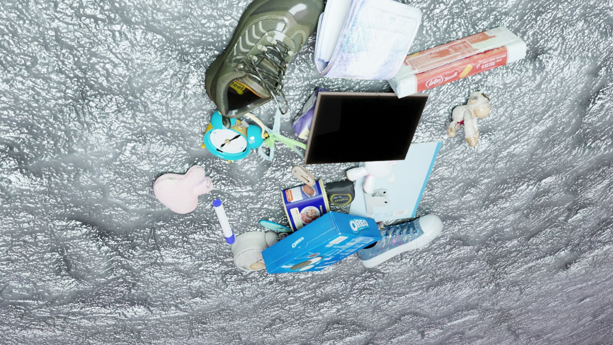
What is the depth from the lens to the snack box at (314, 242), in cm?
100.7
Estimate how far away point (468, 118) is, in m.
0.834
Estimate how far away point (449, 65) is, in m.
0.729
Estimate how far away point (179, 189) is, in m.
0.827
